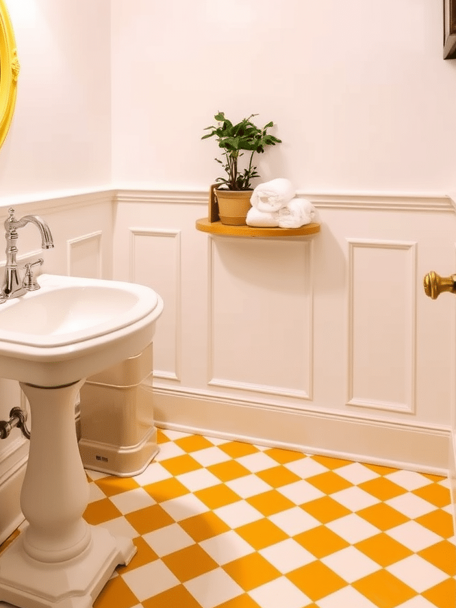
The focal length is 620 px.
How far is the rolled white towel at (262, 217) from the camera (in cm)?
220.5
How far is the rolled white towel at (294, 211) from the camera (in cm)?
218.0
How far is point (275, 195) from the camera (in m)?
2.211
